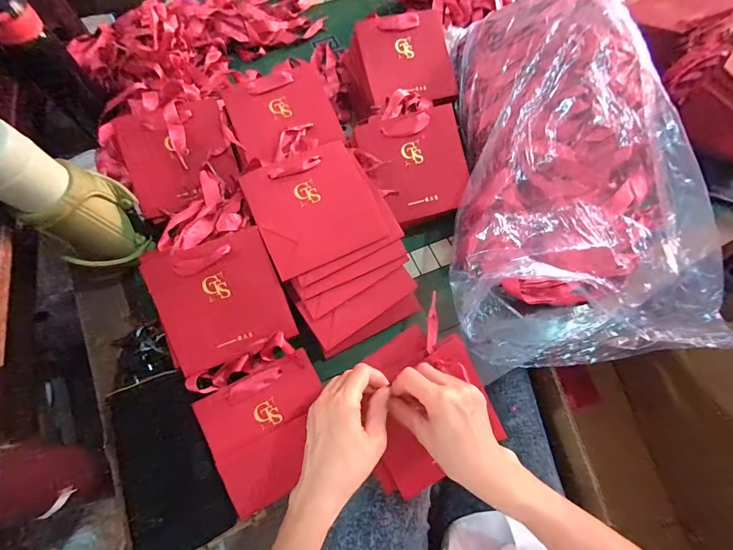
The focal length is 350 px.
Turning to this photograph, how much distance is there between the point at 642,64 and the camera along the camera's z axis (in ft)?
1.493

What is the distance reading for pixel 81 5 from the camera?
771mm

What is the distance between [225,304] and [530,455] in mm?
451

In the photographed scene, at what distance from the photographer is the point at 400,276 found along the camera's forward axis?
0.440m

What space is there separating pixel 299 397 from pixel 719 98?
69.0cm

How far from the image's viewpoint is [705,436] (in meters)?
0.703

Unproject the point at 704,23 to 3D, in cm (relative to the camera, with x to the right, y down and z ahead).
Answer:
(51.9, -38.6, 53.7)

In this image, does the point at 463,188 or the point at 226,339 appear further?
the point at 463,188

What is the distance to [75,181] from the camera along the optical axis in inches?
15.78

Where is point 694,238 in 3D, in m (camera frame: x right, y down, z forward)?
(0.395, -0.044, 0.421)

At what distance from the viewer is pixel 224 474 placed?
1.276 feet

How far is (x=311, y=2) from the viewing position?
29.54 inches

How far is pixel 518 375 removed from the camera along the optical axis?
0.537 meters

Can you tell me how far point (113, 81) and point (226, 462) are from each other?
615 mm

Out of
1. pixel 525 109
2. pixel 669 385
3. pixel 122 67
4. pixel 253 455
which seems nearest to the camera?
pixel 253 455

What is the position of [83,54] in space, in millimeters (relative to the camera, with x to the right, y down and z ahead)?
(-472, -368, 584)

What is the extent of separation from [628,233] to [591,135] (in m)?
0.130

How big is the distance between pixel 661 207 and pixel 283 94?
52.4 centimetres

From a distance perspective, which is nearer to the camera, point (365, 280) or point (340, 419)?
point (340, 419)

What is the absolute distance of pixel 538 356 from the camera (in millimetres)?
444

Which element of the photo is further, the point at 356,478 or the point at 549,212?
the point at 549,212

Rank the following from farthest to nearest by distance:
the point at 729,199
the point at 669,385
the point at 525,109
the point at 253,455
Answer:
the point at 669,385 > the point at 729,199 > the point at 525,109 > the point at 253,455

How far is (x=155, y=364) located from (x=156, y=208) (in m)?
0.207
